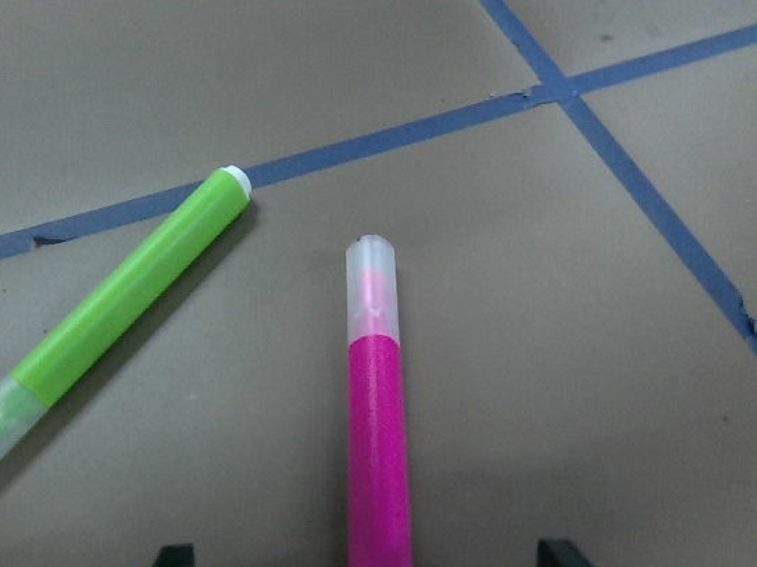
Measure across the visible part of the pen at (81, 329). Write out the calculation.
Actual span ≈ 1.4 cm
Endpoints: (68, 316), (103, 350)
Span in pixels = √((103 − 68)² + (350 − 316)²) = 49 px
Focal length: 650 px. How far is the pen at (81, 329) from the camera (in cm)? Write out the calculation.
Distance = focal length × actual span / span in pixels = 650 × 1.4 / 49 = 18.6 cm
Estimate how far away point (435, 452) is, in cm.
18.5
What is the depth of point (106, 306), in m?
0.193
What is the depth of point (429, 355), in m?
0.199
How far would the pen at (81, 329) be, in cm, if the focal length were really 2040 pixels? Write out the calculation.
Distance = focal length × actual span / span in pixels = 2040 × 1.4 / 49 = 58.3 cm
